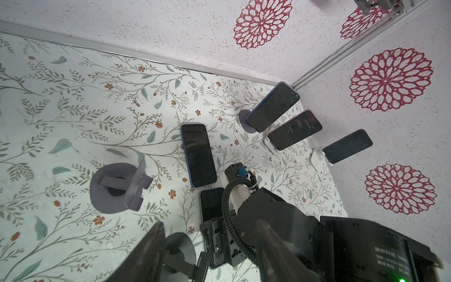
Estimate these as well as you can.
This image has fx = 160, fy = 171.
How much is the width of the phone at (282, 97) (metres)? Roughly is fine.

About 0.07 m

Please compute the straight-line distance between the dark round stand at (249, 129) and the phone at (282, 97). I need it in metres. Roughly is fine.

About 0.15 m

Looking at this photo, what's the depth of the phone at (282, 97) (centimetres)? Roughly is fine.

About 41 cm

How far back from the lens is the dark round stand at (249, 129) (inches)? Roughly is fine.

About 21 in

